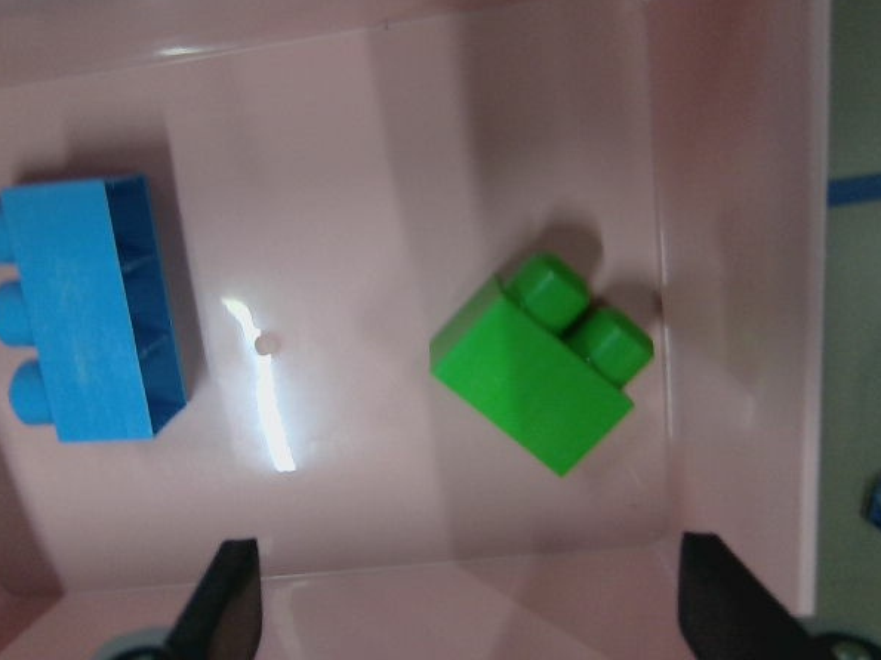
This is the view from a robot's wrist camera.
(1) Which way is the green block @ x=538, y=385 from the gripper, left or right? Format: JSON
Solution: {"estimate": "right"}
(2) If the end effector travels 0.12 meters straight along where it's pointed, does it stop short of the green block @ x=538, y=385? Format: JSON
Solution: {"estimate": false}
